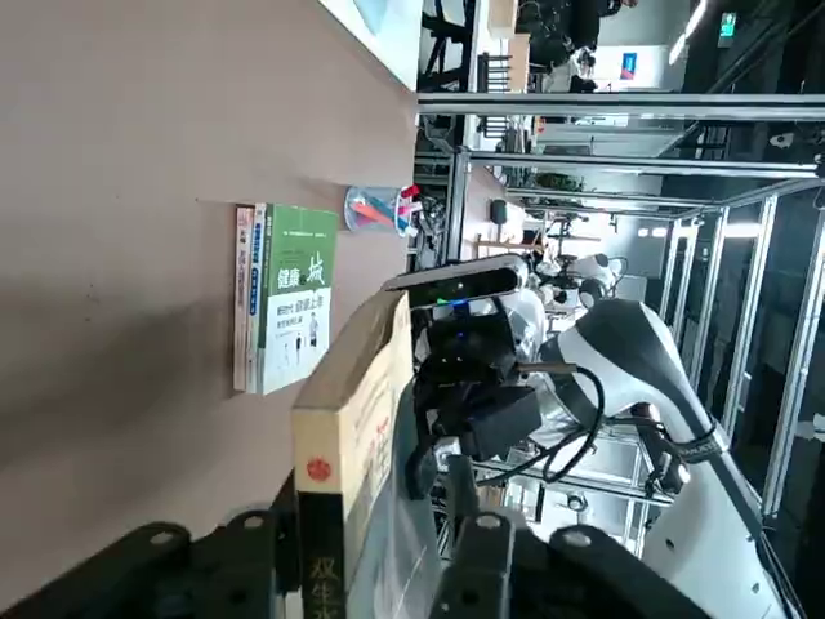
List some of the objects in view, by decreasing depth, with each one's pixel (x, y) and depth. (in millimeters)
green book: [299, 243]; 657 mm
white book: [244, 216]; 597 mm
white book: [261, 209]; 592 mm

